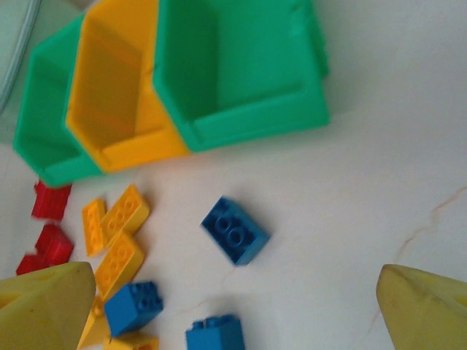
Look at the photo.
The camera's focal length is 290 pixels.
Cropping steadily from the left border, which object starts losing pixels first: the blue cube at (214,333) or the yellow brick at (122,262)?

The yellow brick

If the yellow brick at (122,262) swapped spots with whatever lies at the centre of the frame, would the yellow brick at (122,262) head right or left?

Right

